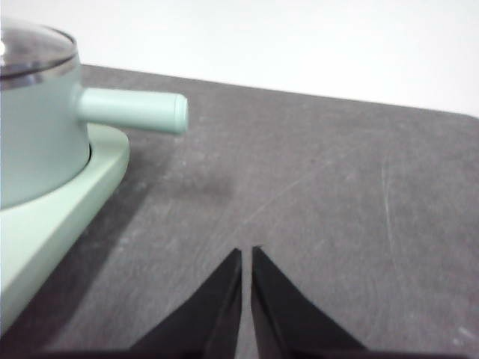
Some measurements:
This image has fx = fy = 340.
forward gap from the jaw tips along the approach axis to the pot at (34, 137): 0.118 m
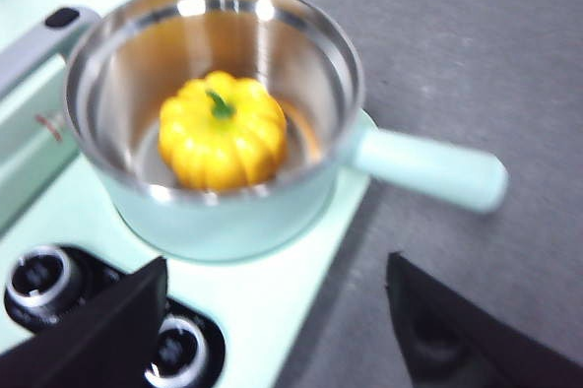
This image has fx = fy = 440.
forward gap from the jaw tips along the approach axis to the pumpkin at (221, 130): 0.145 m
